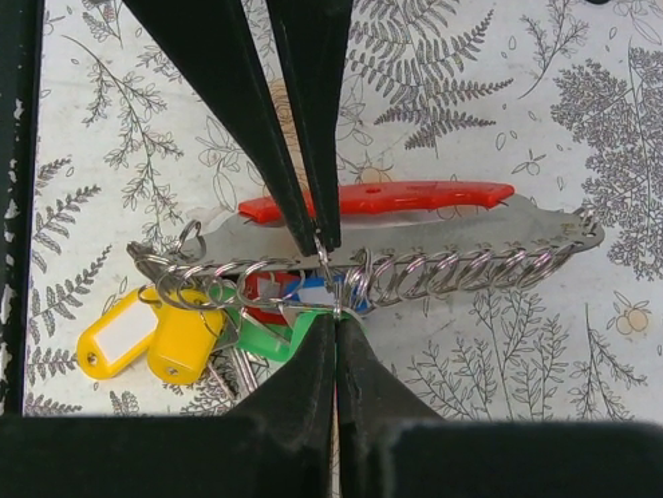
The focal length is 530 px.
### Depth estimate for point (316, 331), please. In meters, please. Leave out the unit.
0.13

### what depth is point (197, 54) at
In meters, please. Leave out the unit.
0.10

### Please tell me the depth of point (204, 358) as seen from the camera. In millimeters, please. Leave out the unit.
198

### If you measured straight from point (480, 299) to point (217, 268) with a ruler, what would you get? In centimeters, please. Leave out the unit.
13

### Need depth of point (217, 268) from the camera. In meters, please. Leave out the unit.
0.16

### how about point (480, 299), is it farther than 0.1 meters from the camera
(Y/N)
Y.

